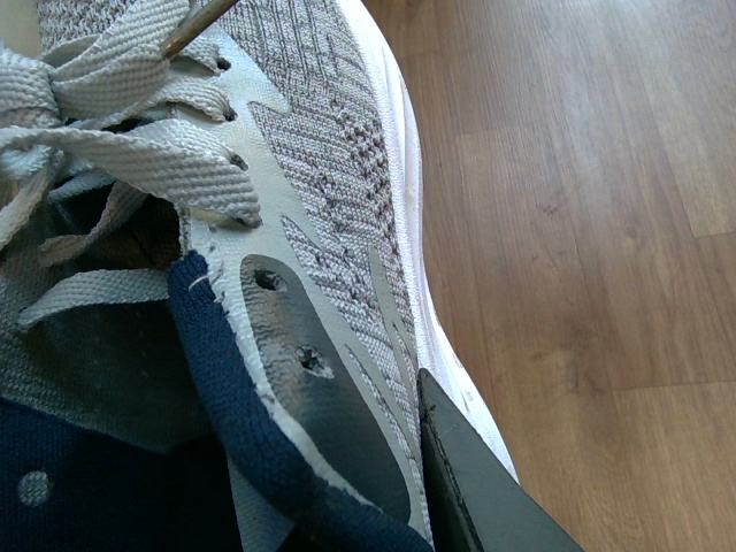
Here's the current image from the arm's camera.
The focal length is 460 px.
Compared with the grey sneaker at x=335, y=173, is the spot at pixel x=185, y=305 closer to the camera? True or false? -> true
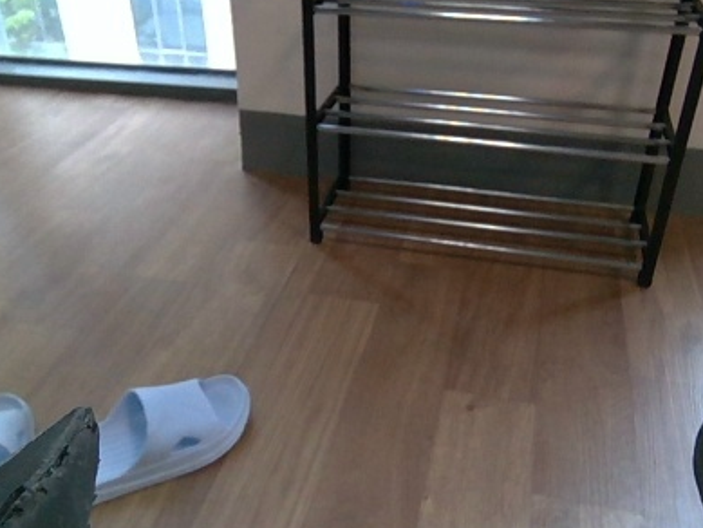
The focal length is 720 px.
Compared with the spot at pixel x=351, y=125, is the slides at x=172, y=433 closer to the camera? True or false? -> true
